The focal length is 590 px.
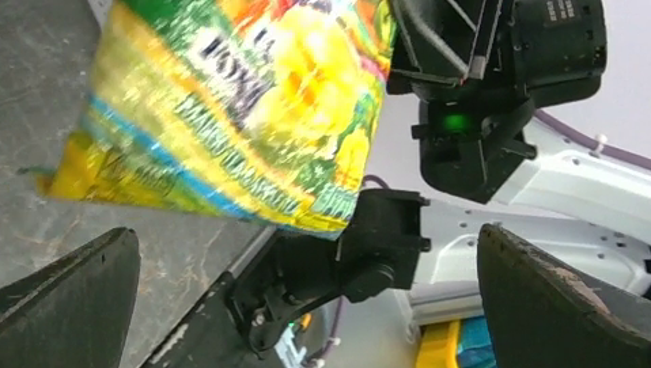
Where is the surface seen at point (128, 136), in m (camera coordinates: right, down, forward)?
(-0.046, -0.011, 0.136)

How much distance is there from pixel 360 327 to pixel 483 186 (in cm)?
36.5

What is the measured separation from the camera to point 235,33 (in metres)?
0.146

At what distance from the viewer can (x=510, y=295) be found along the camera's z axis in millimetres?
124

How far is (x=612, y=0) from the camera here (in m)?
0.675

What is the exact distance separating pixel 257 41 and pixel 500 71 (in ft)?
0.789

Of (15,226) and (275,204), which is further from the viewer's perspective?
(15,226)

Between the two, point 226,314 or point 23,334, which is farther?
point 226,314

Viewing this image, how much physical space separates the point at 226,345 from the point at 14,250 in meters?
0.203

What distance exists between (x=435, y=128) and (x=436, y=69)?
13.5 cm

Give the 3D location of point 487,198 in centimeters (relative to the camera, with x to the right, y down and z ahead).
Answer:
(11.5, 1.0, 42.3)

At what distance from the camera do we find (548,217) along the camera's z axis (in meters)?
0.502

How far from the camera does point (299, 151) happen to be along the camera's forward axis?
17.8 centimetres

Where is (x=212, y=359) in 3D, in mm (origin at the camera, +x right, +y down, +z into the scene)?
(-88, 137, 462)

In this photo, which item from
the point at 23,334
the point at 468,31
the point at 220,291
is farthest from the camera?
the point at 220,291

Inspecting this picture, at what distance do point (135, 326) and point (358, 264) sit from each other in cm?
19.7

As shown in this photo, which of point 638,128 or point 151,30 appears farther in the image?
point 638,128

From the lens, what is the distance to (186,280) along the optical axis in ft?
1.507

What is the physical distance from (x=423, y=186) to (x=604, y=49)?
1.673 feet

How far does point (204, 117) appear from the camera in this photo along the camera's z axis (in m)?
0.145

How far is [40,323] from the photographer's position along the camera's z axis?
95 mm

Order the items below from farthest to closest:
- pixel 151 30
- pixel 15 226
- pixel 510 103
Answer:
pixel 510 103 > pixel 15 226 > pixel 151 30

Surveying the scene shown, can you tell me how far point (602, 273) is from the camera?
1.610 ft
